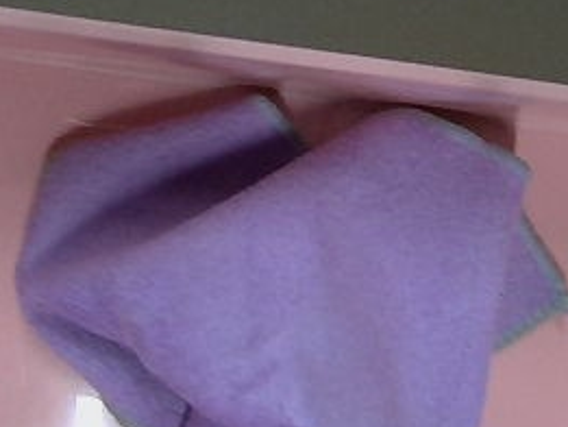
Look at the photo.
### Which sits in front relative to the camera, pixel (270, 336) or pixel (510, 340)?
pixel (270, 336)

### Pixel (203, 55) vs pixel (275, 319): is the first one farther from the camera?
no

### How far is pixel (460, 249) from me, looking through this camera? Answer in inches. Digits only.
12.9

